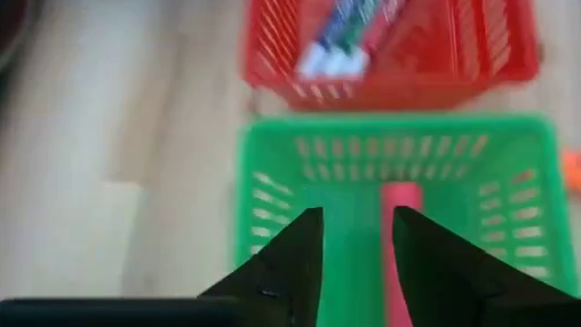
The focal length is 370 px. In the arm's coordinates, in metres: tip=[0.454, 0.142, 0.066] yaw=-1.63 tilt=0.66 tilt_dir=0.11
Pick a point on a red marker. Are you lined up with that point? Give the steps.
Red marker: at (402, 196)
Going straight down, the gripper lands at: (368, 245)
Error right in the picture ~ 0.016 m
Error up in the picture ~ 0.022 m
Picture right, in the arm's axes = (cos(yaw), sin(yaw)) = (cos(-1.63), sin(-1.63)) = (-0.059, -0.998)
Picture up, in the arm's axes = (-sin(yaw), cos(yaw)) = (0.998, -0.059)
Move = error right * picture right + error up * picture up = 0.016 * (-0.059, -0.998) + 0.022 * (0.998, -0.059) = (0.021, -0.017) m
Target = tip + move = (0.454, 0.142) + (0.021, -0.017) = (0.475, 0.125) m
Distance to move = sqrt(0.021**2 + (-0.017)**2) = 0.027 m
Lined up (within 0.02 m)? 0.027 >= 0.02, so no
